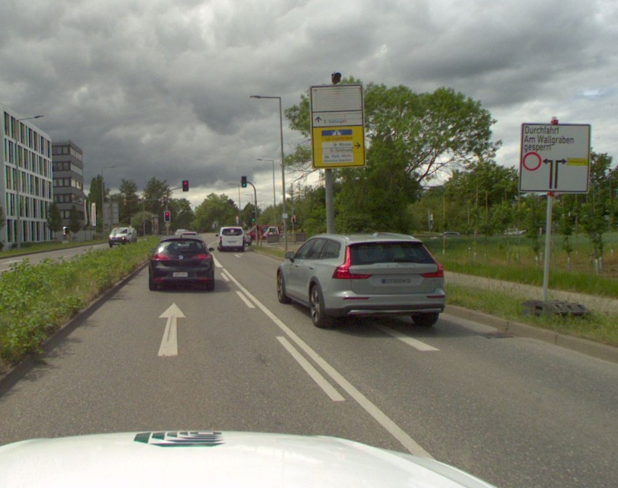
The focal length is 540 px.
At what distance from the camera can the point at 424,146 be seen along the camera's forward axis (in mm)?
37975

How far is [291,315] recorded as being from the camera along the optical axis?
9.75 m

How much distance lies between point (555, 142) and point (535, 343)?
2975 mm

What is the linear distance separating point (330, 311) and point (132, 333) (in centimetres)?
291

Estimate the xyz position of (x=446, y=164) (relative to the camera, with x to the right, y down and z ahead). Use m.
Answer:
(9.91, -6.10, 45.12)

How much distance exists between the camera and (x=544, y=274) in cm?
2132

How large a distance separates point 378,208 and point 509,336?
33.9m

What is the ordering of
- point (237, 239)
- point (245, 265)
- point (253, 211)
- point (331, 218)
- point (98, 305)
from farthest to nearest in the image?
point (253, 211) → point (331, 218) → point (237, 239) → point (245, 265) → point (98, 305)

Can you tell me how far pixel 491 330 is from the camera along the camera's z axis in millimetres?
8820

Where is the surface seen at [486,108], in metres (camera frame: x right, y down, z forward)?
(11.86, -9.55, 42.33)

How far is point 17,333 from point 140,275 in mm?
12438

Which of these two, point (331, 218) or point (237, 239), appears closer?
point (237, 239)

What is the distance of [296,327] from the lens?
8.65 metres

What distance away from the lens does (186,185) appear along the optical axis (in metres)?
54.2

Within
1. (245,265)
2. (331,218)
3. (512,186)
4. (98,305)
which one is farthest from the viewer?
(331,218)

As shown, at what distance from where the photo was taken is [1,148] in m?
61.1

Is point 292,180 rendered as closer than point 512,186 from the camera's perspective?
No

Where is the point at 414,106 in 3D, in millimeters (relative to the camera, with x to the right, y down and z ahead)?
(6599, -9221, 38944)

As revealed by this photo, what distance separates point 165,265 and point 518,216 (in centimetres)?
2248

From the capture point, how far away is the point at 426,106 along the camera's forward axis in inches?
1574

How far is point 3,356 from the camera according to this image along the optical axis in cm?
512

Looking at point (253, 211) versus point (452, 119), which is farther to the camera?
point (253, 211)

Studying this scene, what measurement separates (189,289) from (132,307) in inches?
134
